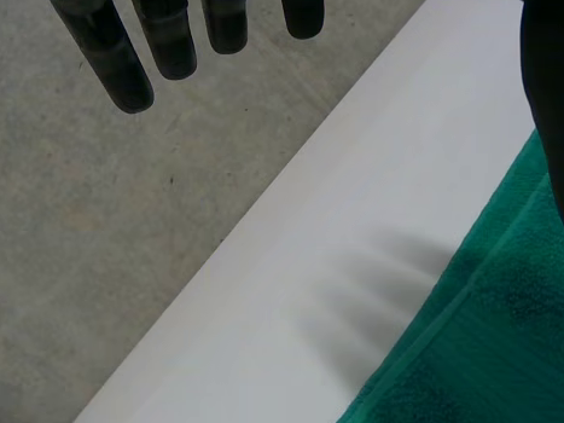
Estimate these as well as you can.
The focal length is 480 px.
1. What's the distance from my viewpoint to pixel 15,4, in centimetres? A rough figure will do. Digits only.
53
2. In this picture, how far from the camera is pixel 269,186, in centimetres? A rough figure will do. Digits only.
63
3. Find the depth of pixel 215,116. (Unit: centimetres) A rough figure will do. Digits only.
61
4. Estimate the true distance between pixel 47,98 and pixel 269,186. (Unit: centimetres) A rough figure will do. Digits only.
28
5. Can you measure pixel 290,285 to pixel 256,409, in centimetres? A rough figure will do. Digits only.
10
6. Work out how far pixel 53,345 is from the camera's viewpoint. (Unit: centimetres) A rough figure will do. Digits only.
59
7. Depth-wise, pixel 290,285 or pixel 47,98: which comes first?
pixel 290,285
